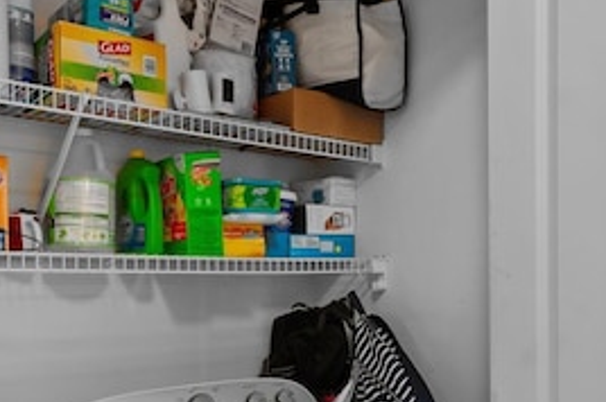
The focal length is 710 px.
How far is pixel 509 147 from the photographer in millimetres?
1620

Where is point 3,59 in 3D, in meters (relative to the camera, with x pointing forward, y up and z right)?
(1.67, 0.31, -0.67)

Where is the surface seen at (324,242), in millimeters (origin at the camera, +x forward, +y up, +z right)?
(2262, -140, 71)

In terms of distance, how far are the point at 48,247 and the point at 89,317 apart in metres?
0.27

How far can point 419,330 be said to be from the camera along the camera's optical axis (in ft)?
7.10

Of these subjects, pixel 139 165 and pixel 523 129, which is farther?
pixel 139 165

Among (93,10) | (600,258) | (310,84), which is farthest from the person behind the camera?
(310,84)

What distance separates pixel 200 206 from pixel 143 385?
22.4 inches

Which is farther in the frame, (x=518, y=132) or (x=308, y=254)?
(x=308, y=254)

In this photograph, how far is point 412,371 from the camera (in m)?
2.02

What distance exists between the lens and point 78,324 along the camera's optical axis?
196cm

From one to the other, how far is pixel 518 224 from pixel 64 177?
1.13m

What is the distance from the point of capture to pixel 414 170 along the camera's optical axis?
222cm

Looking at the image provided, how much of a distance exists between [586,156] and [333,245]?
98cm

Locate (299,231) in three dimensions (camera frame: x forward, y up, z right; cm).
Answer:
(225, -10, -1)

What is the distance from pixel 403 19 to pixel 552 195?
935 mm

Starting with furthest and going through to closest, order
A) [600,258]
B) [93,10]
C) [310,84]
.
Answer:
[310,84], [93,10], [600,258]

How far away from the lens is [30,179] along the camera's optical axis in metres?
1.94

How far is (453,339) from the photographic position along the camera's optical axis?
6.78 ft

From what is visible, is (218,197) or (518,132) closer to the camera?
(518,132)

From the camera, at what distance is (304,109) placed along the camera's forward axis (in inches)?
83.9

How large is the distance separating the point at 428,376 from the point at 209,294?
72 centimetres

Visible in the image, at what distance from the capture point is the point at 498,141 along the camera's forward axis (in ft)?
5.41
